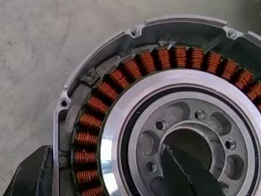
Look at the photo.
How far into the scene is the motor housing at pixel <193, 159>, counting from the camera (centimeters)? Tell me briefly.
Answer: Around 9.2 centimeters.
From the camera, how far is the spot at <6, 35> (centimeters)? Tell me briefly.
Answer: 13.7 centimeters, roughly.
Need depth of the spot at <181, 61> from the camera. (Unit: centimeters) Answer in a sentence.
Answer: I'd estimate 11.9 centimeters.
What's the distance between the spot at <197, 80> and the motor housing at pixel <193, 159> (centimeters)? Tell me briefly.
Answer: About 3.3 centimeters apart.
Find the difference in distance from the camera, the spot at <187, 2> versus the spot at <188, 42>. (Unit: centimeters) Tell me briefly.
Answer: Estimated 4.0 centimeters.
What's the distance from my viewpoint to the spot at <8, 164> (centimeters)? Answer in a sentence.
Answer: The depth is 12.5 centimeters.
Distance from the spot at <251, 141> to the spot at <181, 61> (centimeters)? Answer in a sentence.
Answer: It comes to 3.3 centimeters.
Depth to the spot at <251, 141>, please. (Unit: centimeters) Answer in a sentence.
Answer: It's 11.8 centimeters away.
